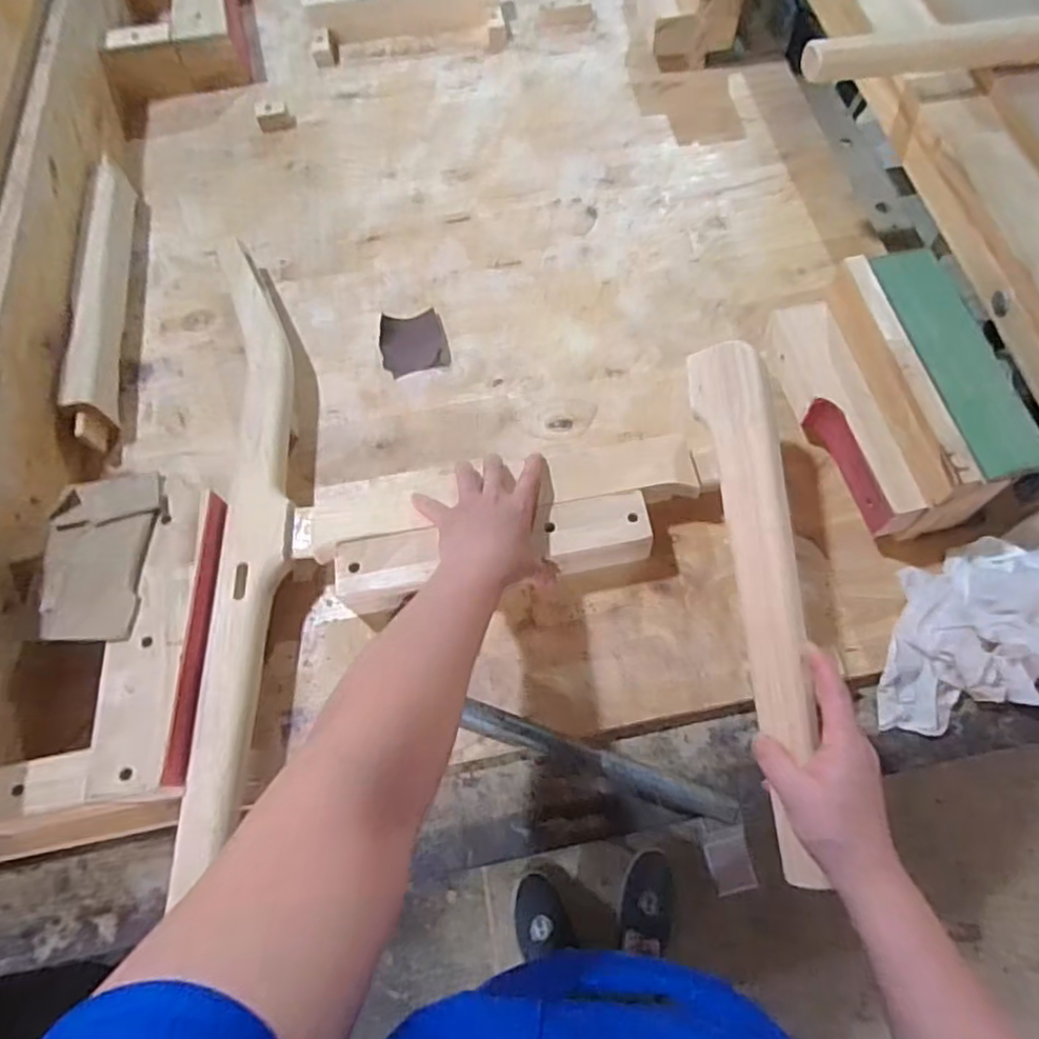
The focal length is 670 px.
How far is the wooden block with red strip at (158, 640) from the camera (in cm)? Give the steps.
Endpoints: (181, 481), (130, 794)
Physical size ≈ 26.4 cm
Apparent size = √((181 − 130)² + (794 − 481)²) = 317 px
Distance from the camera = focal length × physical size ÷ apparent size = 670 × 26.4 ÷ 317 = 55.8 cm
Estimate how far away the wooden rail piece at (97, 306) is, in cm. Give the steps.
Endpoints: (108, 158), (86, 444)
Physical size ≈ 32.3 cm
Apparent size = √((108 − 86)² + (444 − 158)²) = 287 px
Distance from the camera = focal length × physical size ÷ apparent size = 670 × 32.3 ÷ 287 = 75.4 cm
